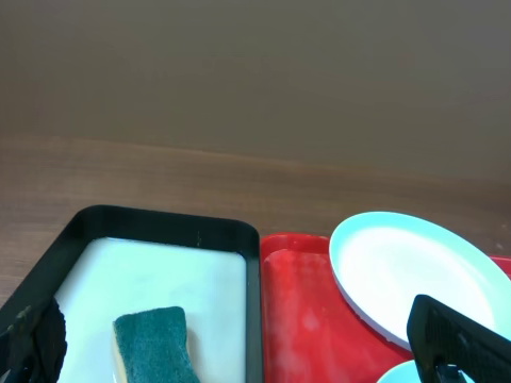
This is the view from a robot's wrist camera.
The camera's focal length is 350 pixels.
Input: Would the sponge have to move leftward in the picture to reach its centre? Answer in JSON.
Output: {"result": "no"}
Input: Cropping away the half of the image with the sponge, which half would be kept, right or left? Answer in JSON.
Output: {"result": "right"}
